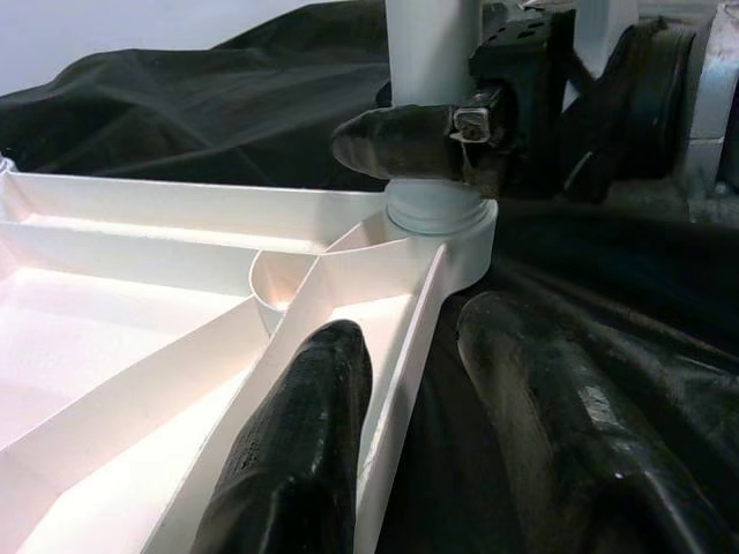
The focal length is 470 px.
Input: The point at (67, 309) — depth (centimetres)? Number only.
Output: 23.6
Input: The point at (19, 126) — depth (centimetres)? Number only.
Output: 38.8
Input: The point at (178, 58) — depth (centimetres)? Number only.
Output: 49.2
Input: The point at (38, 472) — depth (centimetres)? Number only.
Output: 15.9
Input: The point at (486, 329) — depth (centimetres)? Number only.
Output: 8.7
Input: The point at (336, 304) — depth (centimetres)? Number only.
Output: 21.1
